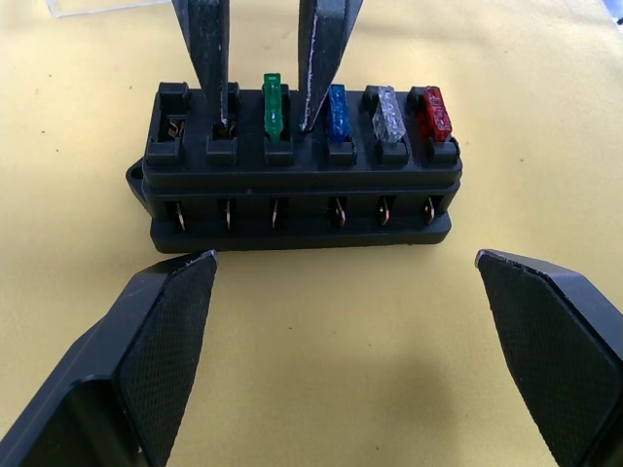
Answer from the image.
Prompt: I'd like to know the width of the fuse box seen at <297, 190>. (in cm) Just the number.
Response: 4.9

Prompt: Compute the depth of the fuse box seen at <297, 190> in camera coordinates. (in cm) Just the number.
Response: 10.9

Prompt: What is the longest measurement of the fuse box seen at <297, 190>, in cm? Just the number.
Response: 10.3

